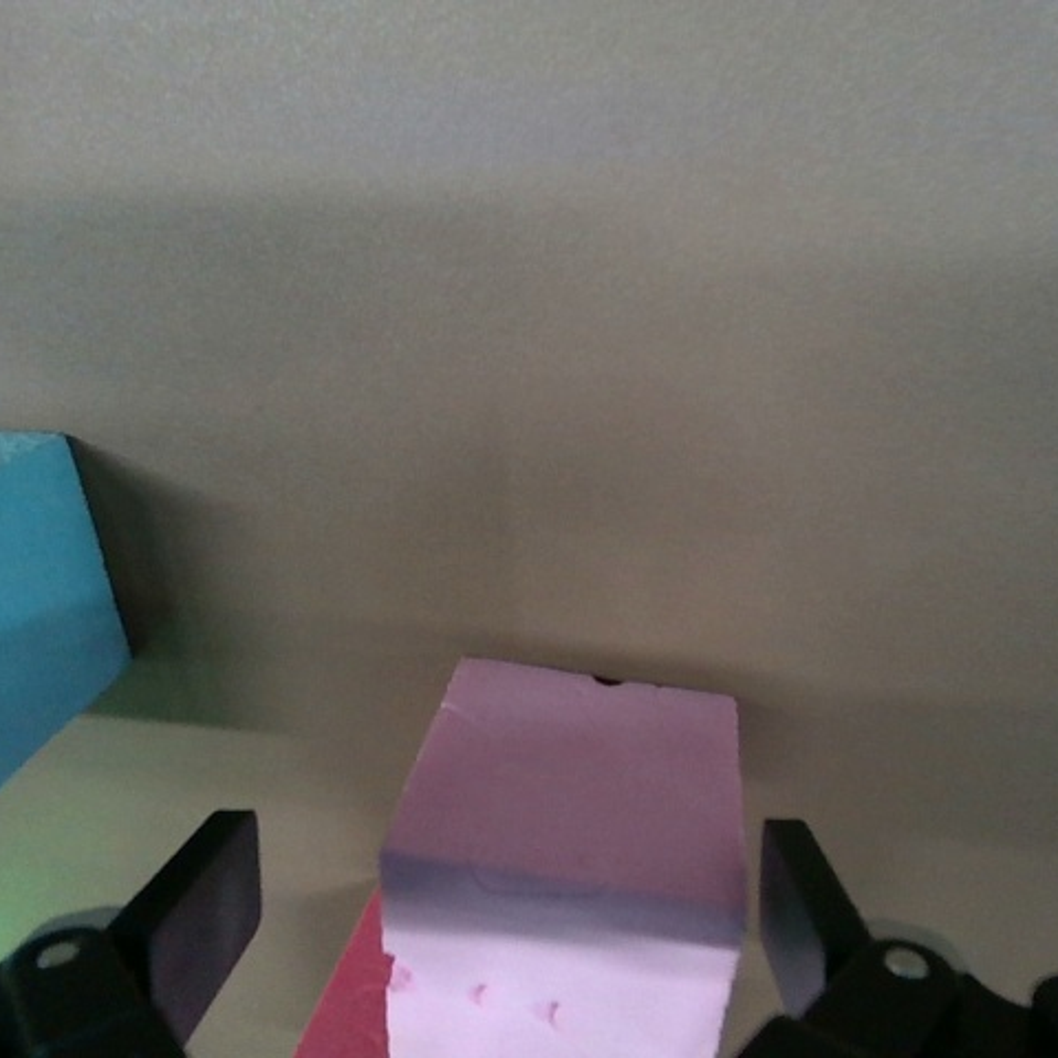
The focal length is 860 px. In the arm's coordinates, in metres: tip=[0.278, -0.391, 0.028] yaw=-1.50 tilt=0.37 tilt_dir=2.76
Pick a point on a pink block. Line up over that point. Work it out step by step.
Pink block: at (571, 862)
Where the gripper would land: (511, 861)
Gap right in the image ≈ 0.015 m
Gap up in the image ≈ 0.019 m
Image right, in the arm's axes = (cos(yaw), sin(yaw)) = (cos(-1.50), sin(-1.50)) = (0.071, -0.997)
Image up, in the arm's axes = (-sin(yaw), cos(yaw)) = (0.997, 0.071)
Move = gap right * image right + gap up * image up = 0.015 * (0.071, -0.997) + 0.019 * (0.997, 0.071) = (0.020, -0.014) m
Target = tip + move = (0.278, -0.391) + (0.020, -0.014) = (0.298, -0.405) m
Length of the move = sqrt(0.020^2 + (-0.014)^2) = 0.024 m
Lined up already (within 0.02 m)? 0.024 >= 0.02, so no
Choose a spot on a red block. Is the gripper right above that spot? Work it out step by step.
Red block: at (351, 1003)
Where the gripper would land: (511, 861)
Gap right in the image ≈ -0.041 m
Gap up in the image ≈ -0.053 m
Image right, in the arm's axes = (cos(yaw), sin(yaw)) = (cos(-1.50), sin(-1.50)) = (0.071, -0.997)
Image up, in the arm's axes = (-sin(yaw), cos(yaw)) = (0.997, 0.071)
Move = gap right * image right + gap up * image up = -0.041 * (0.071, -0.997) + (-0.053) * (0.997, 0.071) = (-0.056, 0.037) m
Target = tip + move = (0.278, -0.391) + (-0.056, 0.037) = (0.222, -0.354) m
Length of the move = sqrt((-0.056)^2 + 0.037^2) = 0.067 m
Lined up (within 0.02 m)? 0.067 >= 0.02, so no
